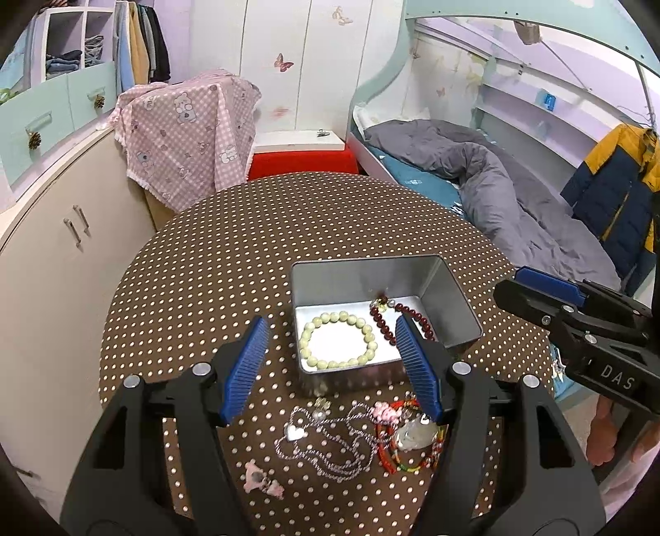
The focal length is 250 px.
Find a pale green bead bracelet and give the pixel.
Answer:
(339, 340)

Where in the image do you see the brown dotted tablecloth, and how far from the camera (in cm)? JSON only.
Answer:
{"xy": [231, 256], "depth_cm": 29.0}

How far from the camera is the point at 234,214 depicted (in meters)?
0.347

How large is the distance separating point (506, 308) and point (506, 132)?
6.985 feet

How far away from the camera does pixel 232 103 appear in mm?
903

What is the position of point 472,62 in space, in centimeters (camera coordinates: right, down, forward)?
(114.5, -157.0, 139.1)

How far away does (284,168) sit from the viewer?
55.99 inches

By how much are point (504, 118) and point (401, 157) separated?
1.131 m

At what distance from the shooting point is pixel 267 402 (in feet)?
0.588

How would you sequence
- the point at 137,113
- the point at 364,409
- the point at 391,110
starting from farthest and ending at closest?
1. the point at 391,110
2. the point at 137,113
3. the point at 364,409

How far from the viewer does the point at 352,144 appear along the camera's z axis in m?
1.662

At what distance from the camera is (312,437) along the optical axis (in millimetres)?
162

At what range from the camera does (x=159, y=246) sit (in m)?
0.286

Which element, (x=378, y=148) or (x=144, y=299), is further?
(x=378, y=148)

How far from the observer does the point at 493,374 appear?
20.7cm

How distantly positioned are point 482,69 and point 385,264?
7.671 feet

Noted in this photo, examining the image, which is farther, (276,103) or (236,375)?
(276,103)

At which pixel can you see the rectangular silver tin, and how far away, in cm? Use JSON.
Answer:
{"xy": [450, 301], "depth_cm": 21.5}

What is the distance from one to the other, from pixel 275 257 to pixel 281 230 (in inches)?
2.00

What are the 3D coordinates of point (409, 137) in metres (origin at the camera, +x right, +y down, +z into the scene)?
(0.461, -0.698, 1.347)
